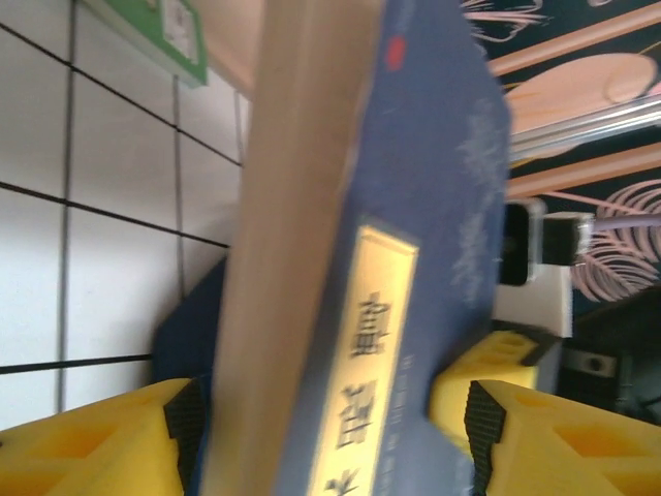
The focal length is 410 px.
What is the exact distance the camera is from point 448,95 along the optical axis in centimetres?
12.3

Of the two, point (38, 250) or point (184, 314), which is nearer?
point (38, 250)

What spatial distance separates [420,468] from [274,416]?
78 mm

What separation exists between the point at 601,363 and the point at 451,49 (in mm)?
156

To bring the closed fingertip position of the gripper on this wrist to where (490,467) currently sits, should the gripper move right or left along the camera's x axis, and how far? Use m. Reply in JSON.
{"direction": "right", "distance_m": 0.031}

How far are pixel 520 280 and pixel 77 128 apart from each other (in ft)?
0.959

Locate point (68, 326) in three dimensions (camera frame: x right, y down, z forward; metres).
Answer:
(-0.156, 0.045, 0.244)

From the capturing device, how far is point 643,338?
223mm

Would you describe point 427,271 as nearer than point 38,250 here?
Yes

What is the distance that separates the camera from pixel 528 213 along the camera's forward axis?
19.4cm

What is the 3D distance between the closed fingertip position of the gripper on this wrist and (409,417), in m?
0.042

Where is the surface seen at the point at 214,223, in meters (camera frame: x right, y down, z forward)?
(-0.110, -0.026, 0.394)

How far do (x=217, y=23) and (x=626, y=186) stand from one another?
2.353ft

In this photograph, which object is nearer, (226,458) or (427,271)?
(226,458)

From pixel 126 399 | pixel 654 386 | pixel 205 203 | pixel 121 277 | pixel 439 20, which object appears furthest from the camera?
pixel 205 203

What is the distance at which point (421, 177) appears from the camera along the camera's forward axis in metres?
0.115

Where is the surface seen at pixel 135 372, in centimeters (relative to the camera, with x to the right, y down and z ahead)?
(-13.3, 8.4, 27.9)

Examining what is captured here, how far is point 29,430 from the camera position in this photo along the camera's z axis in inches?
2.64

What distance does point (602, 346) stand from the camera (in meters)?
0.188

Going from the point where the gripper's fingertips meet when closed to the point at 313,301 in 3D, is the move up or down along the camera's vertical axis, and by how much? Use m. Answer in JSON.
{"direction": "up", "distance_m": 0.024}

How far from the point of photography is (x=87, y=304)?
0.843ft

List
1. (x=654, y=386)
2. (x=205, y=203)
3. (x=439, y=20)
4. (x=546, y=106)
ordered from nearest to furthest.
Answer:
(x=439, y=20)
(x=654, y=386)
(x=205, y=203)
(x=546, y=106)

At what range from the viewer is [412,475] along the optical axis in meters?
0.129

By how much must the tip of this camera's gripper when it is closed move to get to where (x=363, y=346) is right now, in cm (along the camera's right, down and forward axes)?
(0.7, -1.1, 0.6)

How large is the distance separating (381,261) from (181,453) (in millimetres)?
61

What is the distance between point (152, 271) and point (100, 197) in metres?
0.065

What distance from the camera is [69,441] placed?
69 mm
